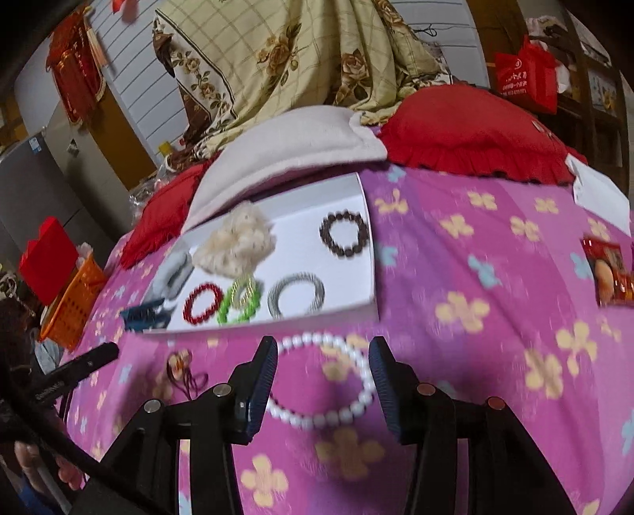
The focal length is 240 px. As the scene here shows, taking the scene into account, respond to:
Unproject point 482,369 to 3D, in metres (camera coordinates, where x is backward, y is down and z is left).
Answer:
(-0.132, 0.060, -0.112)

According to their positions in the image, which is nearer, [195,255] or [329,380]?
[329,380]

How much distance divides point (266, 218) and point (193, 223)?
194 mm

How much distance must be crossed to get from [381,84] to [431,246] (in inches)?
31.79

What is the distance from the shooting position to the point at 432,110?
30.3 centimetres

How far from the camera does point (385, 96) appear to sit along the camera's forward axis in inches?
26.78

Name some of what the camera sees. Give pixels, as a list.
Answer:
- white pearl bracelet (329, 380)

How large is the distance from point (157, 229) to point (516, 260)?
2.238 feet

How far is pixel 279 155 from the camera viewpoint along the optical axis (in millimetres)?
364

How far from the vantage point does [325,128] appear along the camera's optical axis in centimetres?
35.1

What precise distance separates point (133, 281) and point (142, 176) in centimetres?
107.3

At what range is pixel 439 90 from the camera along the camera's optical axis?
0.32 meters

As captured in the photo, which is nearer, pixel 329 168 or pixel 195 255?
pixel 195 255

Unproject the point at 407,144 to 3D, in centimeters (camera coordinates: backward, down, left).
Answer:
(-33.7, -22.6, -14.6)

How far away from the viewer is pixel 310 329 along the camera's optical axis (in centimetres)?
20.1

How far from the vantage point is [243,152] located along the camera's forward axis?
398 mm

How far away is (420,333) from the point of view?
0.17 metres
